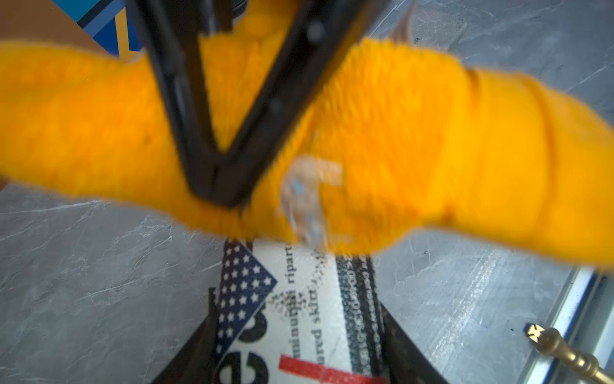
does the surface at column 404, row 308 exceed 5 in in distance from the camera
yes
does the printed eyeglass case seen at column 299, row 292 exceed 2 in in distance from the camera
yes
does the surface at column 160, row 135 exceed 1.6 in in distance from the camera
yes
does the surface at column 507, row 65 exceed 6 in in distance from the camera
yes
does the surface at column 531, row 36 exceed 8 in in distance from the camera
yes
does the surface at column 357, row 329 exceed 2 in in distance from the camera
yes
